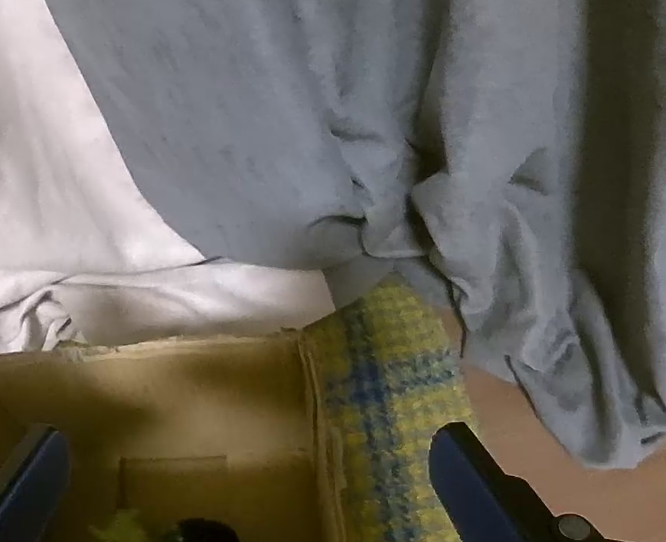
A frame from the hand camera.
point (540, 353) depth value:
15.5 inches
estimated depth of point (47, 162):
12.8 inches
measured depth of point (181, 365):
10.5 inches
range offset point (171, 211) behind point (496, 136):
5.5 inches
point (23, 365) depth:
9.8 inches
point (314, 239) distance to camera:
15.7 inches
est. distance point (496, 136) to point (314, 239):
7.2 inches
